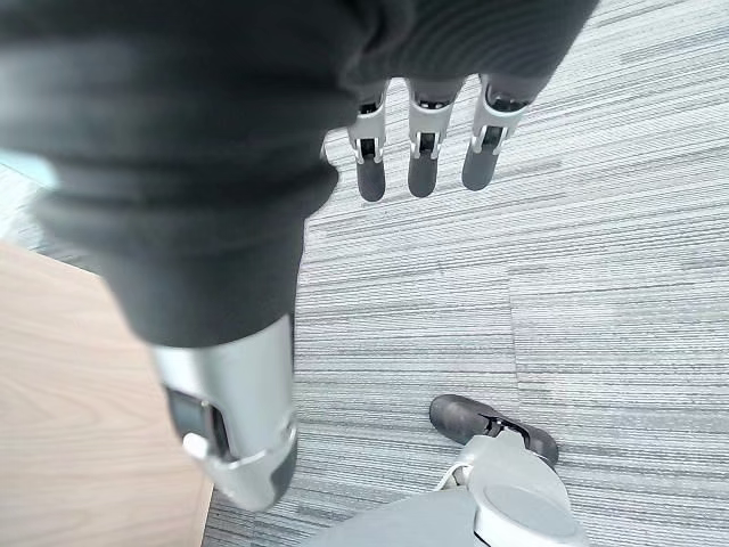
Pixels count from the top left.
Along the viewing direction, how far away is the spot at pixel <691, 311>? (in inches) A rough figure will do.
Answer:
19 inches
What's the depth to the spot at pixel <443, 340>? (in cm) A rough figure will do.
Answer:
61 centimeters
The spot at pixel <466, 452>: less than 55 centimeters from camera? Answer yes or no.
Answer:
yes
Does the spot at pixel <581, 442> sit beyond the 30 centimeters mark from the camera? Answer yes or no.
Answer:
yes
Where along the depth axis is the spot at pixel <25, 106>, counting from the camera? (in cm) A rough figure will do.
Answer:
4 centimeters
